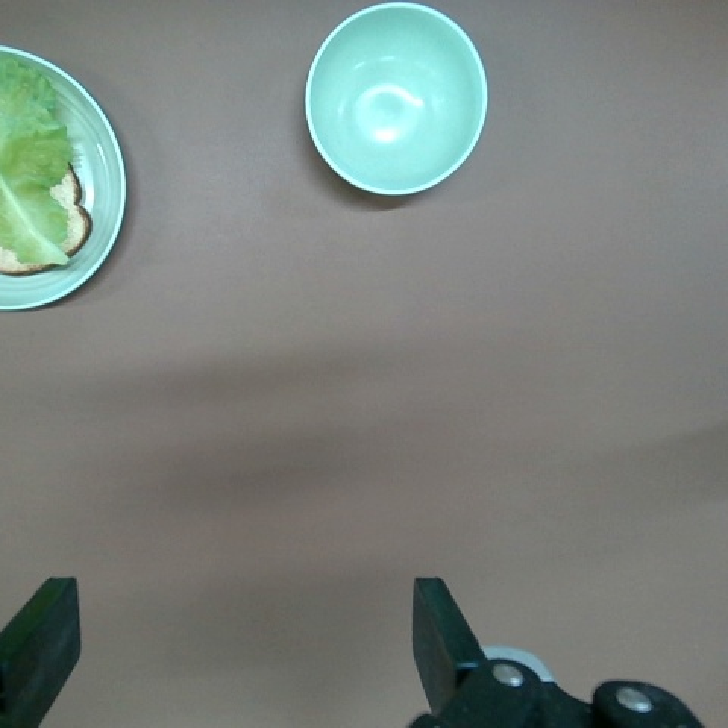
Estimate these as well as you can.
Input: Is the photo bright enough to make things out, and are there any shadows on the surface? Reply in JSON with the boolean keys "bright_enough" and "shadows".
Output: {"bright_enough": true, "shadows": true}
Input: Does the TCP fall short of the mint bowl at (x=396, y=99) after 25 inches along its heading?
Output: no
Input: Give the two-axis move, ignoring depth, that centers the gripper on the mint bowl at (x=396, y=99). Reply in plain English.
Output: Move the gripper 4.0 inches to the right and 9.9 inches up.
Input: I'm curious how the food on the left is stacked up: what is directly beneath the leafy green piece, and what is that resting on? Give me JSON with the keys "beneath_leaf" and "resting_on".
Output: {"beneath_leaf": "slice of bread", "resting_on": "plate"}
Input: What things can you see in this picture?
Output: Bowl, plate, lettuce, bread, black gripper fingers
